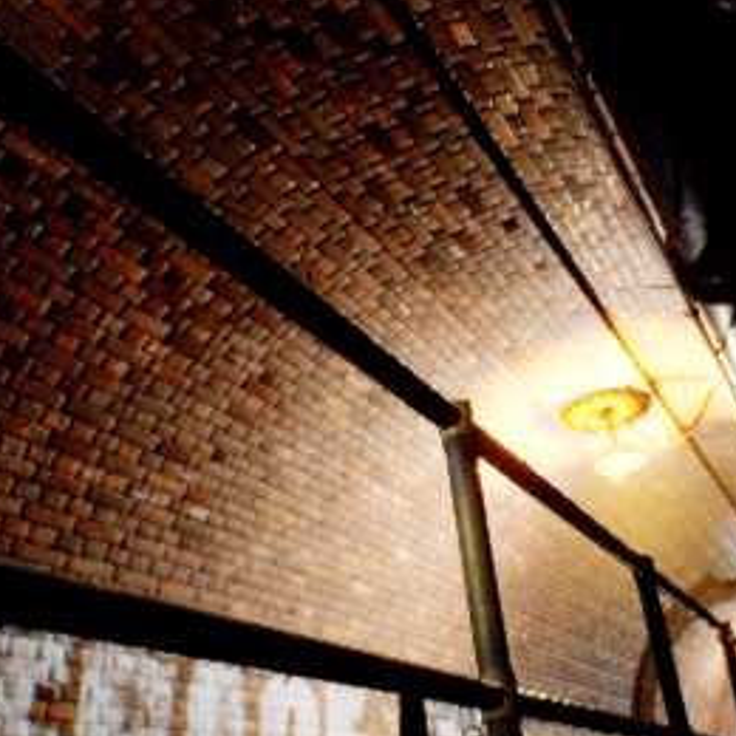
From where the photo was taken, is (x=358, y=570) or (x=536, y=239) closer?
(x=536, y=239)

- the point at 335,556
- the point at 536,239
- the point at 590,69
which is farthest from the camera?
the point at 335,556

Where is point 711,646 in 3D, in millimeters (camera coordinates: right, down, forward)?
(6183, 5036, 15104)

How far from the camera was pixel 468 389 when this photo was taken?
6.80 metres

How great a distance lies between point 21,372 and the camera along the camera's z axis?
15.3 feet

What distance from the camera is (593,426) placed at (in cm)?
749

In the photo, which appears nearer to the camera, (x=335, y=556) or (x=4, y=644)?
(x=4, y=644)

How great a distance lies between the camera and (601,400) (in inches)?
280

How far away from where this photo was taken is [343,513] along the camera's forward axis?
6.66 meters

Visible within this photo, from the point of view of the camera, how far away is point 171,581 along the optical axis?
5.43 metres

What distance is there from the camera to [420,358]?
633cm

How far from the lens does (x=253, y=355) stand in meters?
5.57

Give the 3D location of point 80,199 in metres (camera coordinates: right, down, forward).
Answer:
(-1.26, -0.73, 4.54)

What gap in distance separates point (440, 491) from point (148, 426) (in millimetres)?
2880

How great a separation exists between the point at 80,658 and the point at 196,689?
0.85m

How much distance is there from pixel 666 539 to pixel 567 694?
226 centimetres

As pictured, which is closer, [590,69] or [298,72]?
[590,69]

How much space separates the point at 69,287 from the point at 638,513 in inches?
273

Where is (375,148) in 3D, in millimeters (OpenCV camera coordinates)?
(69, -1042, 4639)

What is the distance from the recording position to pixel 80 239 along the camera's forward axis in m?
4.63

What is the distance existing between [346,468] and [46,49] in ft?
10.9

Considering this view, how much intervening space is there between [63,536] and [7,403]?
29.2 inches

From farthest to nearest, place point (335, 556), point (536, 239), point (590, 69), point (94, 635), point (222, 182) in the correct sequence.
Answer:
point (335, 556) → point (536, 239) → point (222, 182) → point (590, 69) → point (94, 635)
